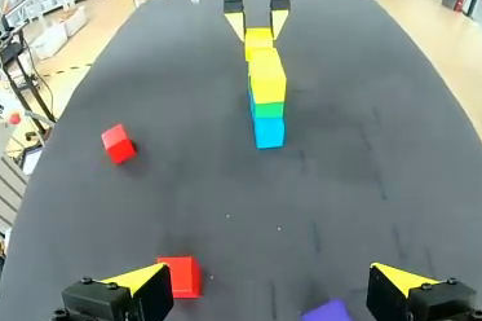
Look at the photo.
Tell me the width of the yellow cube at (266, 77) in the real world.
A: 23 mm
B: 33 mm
B

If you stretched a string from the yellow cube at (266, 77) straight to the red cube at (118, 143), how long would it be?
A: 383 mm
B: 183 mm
B

